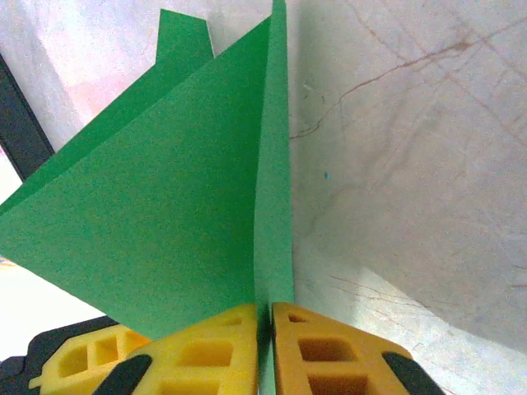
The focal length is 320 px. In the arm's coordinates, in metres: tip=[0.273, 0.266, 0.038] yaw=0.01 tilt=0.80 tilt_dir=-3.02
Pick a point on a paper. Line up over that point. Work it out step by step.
Paper: pixel (156, 217)
Going straight down, the gripper lands at: (323, 271)
Offset right in the picture ~ -0.036 m
Offset up in the picture ~ 0.024 m
Picture right, in the arm's axes = (cos(yaw), sin(yaw)) = (cos(0.01), sin(0.01)) = (1.000, 0.010)
Picture up, in the arm's axes = (-sin(yaw), cos(yaw)) = (-0.010, 1.000)
Move = offset right * picture right + offset up * picture up = -0.036 * (1.000, 0.010) + 0.024 * (-0.010, 1.000) = (-0.036, 0.024) m
Target = tip + move = (0.273, 0.266) + (-0.036, 0.024) = (0.237, 0.290) m
Distance to move = sqrt((-0.036)**2 + 0.024**2) = 0.043 m
Lined up before the move (within 0.02 m)? 0.043 >= 0.02, so no
